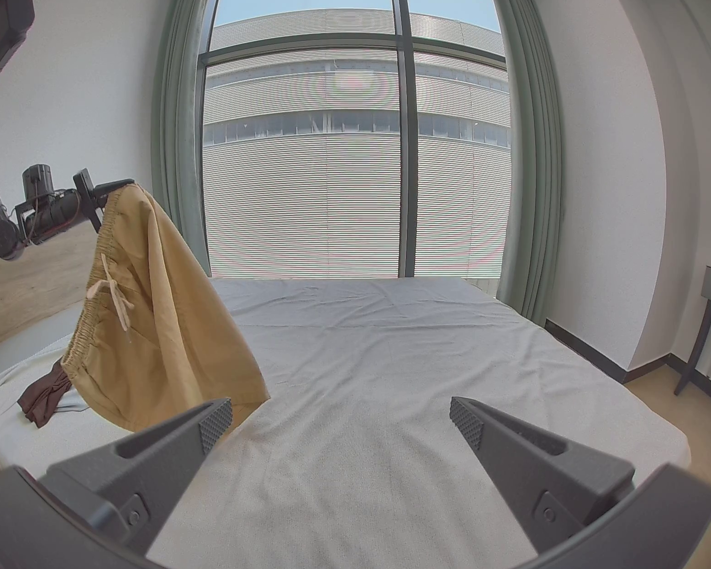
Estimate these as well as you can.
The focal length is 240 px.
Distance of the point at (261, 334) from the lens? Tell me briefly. About 0.8 m from the camera.
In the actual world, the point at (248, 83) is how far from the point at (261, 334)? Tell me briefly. approx 1.7 m
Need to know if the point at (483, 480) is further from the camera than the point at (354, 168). No.
